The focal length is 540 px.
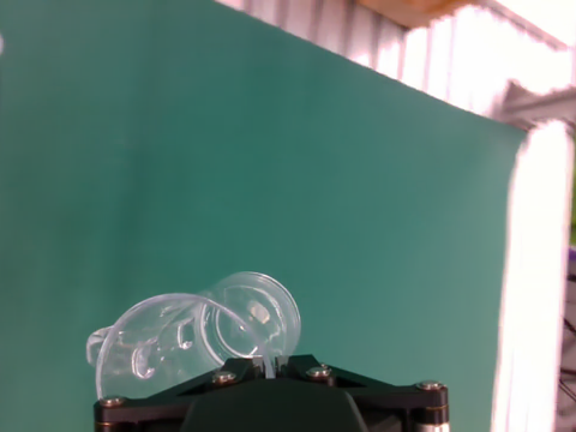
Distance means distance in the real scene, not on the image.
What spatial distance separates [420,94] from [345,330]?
0.293 meters

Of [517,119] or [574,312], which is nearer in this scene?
[517,119]

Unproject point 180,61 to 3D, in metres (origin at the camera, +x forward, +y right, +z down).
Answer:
(0.489, -0.097, -0.139)

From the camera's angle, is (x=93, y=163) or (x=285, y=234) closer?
(x=93, y=163)

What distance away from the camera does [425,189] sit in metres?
0.643

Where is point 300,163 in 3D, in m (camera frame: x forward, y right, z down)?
(0.552, 0.013, -0.053)

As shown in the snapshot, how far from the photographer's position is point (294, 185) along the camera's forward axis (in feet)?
1.793

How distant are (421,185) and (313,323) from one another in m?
0.216

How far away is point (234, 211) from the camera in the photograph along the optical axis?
20.06 inches

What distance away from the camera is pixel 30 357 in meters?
0.412

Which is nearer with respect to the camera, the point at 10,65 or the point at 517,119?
the point at 10,65

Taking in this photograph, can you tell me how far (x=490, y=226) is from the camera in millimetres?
701

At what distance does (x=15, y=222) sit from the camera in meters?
0.410

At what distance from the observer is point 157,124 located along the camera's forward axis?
474 mm

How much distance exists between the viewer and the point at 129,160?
0.459 m

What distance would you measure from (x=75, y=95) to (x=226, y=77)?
140mm

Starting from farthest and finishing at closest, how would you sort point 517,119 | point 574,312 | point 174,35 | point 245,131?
point 574,312
point 517,119
point 245,131
point 174,35

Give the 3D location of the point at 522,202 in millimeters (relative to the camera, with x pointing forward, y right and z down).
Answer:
(737, 315, -18)

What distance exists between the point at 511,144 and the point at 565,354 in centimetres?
155.2

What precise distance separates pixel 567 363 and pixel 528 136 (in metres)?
1.550

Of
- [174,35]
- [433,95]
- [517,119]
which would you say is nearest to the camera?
[174,35]

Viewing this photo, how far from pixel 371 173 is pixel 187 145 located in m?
0.215

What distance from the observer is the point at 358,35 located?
0.607 metres
